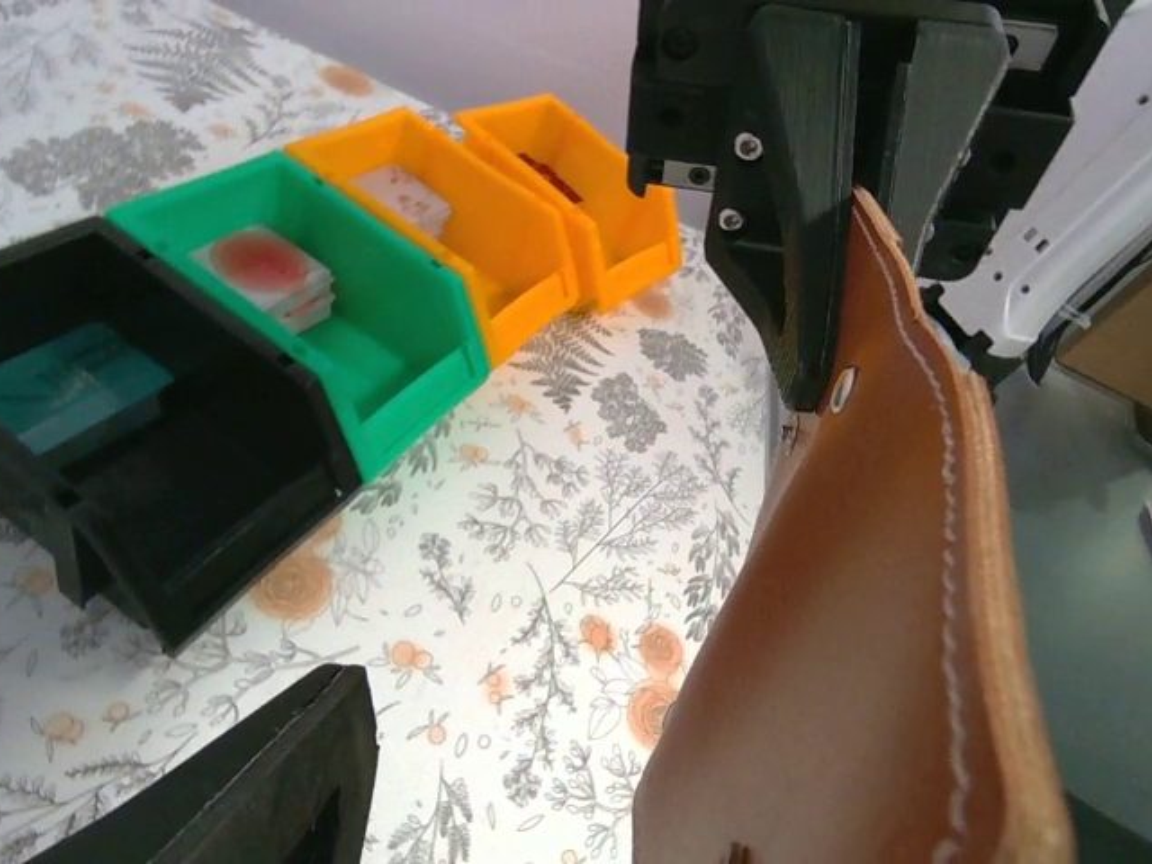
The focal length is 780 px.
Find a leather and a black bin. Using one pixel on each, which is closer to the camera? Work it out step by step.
Leather: pixel (832, 670), depth ~ 7.9 cm
Black bin: pixel (180, 472), depth ~ 39.4 cm
Compare the depths: 7.9 < 39.4
Answer: leather
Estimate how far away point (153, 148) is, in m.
0.540
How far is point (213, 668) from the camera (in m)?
0.343
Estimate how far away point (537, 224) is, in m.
0.544
